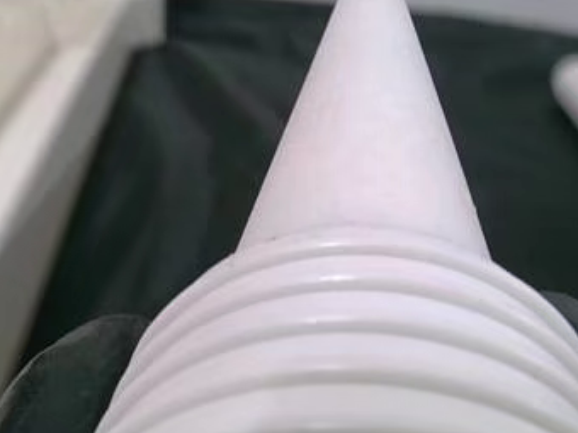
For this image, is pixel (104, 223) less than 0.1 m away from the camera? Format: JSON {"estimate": false}
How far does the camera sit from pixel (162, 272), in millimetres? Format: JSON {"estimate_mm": 198}
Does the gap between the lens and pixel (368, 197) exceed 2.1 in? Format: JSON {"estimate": true}
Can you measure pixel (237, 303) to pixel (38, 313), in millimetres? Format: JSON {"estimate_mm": 130}
